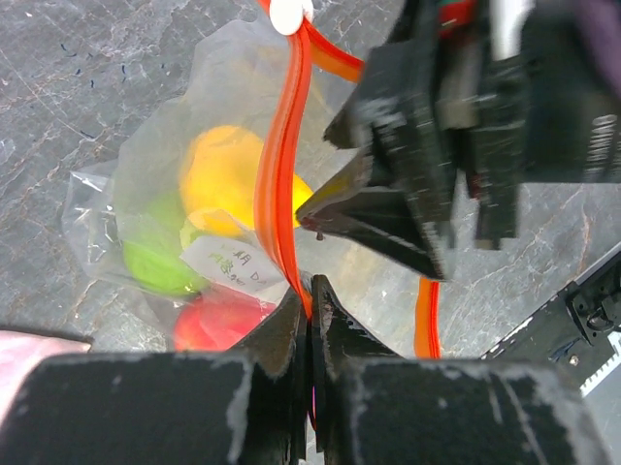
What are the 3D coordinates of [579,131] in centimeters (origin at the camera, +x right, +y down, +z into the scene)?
(7.1, -2.7, 10.1)

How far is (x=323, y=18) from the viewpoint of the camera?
0.368 meters

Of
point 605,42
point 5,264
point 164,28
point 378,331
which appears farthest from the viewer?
point 378,331

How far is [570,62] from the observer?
97mm

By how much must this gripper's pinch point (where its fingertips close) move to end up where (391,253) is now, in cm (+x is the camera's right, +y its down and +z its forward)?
(3.5, -1.0, 1.8)

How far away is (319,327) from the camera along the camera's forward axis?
0.091 m

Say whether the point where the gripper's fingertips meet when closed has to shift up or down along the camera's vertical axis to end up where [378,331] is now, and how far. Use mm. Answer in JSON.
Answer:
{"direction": "down", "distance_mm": 81}

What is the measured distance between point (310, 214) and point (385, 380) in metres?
0.143

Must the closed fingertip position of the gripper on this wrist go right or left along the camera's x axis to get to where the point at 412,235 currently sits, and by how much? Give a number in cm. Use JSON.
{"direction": "right", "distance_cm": 4.1}

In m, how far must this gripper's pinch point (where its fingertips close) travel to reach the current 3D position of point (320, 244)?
0.213

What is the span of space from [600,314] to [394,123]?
50.6 centimetres

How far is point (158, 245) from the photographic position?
0.284 meters

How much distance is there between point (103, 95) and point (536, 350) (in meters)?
0.512

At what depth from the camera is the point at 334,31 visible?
37.0 centimetres

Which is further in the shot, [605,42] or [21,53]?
[21,53]

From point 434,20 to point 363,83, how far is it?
0.024 m

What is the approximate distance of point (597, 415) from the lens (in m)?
0.459

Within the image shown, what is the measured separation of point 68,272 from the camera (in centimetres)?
30.1

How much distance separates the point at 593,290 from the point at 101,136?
55.3cm

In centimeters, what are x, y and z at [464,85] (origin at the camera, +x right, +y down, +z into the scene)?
(3.3, -3.3, 8.5)

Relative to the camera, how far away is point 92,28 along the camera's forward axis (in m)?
0.309

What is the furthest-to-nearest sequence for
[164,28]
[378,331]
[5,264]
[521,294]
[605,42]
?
[521,294], [378,331], [164,28], [5,264], [605,42]

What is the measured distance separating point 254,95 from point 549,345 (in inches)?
16.85

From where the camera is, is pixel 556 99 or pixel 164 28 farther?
pixel 164 28

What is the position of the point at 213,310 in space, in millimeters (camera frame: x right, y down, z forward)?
(-77, 59, 285)

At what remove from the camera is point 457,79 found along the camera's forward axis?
0.286ft

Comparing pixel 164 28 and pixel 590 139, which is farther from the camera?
pixel 164 28
